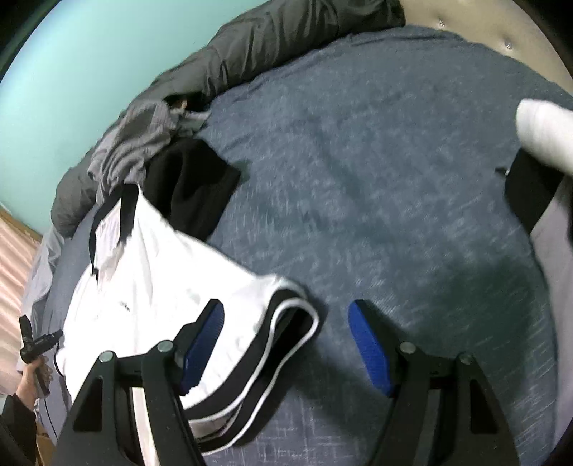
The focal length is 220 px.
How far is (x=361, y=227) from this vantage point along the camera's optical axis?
0.475 feet

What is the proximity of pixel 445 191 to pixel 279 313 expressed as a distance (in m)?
0.138

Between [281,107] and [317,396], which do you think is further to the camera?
[281,107]

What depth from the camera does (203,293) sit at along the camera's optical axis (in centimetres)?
17.2

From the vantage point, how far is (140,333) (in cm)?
18.7

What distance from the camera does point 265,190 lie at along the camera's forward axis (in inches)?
8.33

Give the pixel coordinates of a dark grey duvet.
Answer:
[258, 43]

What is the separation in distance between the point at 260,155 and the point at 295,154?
0.053 metres

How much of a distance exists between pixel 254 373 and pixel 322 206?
0.128 meters

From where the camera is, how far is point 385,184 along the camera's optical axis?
152mm

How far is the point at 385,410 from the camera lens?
84 mm

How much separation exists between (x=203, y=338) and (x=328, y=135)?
219 mm

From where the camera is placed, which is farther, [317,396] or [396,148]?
[396,148]

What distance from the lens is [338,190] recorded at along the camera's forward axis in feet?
0.560

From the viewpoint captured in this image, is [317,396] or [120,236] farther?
[120,236]

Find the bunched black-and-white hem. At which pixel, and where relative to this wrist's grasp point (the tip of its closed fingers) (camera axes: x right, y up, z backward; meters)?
(283, 330), offset (-0.003, -0.011, 0.009)

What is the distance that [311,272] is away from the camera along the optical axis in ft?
0.478

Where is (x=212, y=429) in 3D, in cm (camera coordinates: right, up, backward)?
(-5.0, -12.2, -10.3)

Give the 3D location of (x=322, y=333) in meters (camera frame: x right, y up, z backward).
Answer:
(0.021, -0.051, -0.122)
